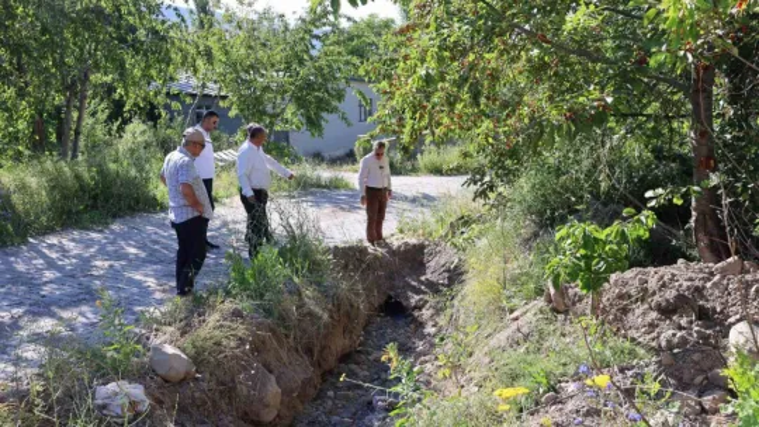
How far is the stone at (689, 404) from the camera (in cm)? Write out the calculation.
Endpoints: (673, 396), (701, 412)
Physical size ~ 19.9 cm
Apparent size = sqrt((701 - 673)**2 + (412 - 396)**2) = 32 px
Focal length ~ 770 px
Depth = focal length * physical size / apparent size = 770 * 19.9 / 32 = 478.8 cm
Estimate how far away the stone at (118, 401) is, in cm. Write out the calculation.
Endpoints: (93, 400), (150, 400)
Physical size ~ 37.2 cm
Apparent size = 150 - 93 = 57 px
Depth = focal length * physical size / apparent size = 770 * 37.2 / 57 = 502.5 cm
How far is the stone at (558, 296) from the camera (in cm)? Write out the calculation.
Endpoints: (553, 285), (557, 312)
Physical size ~ 23.9 cm
Apparent size = sqrt((557 - 553)**2 + (312 - 285)**2) = 27 px
Depth = focal length * physical size / apparent size = 770 * 23.9 / 27 = 681.6 cm
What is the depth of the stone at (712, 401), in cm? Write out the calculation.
Endpoints: (725, 391), (706, 411)
Physical size ~ 16.6 cm
Apparent size = sqrt((725 - 706)**2 + (411 - 391)**2) = 28 px
Depth = focal length * physical size / apparent size = 770 * 16.6 / 28 = 456.5 cm
